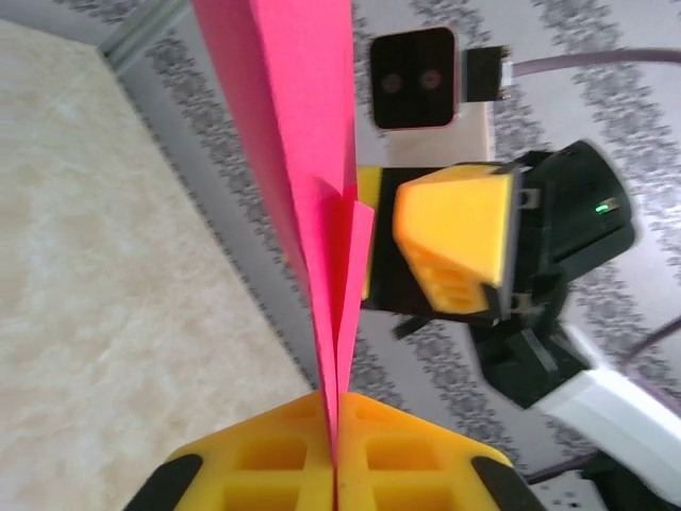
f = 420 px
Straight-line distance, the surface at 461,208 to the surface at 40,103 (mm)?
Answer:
579 millimetres
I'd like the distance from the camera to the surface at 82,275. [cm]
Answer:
43.8 centimetres
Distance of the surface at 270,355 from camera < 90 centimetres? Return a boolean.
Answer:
True
